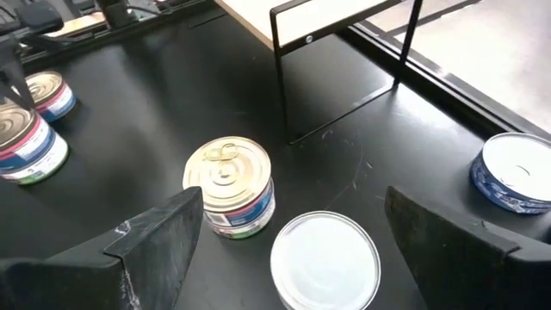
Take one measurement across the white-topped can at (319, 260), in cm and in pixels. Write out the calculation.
True span ≈ 8.7 cm
Edge pixels: (270, 260), (380, 260)
Span in pixels = 380 − 270 = 110 px
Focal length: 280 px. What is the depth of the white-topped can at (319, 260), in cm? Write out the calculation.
Distance = focal length × true span / span in pixels = 280 × 8.7 / 110 = 22.1 cm
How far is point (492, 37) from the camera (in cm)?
179.9
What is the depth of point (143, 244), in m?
0.07
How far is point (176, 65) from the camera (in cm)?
51.8
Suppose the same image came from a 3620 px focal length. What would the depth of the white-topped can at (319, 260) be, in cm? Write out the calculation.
Distance = focal length × true span / span in pixels = 3620 × 8.7 / 110 = 286.3 cm
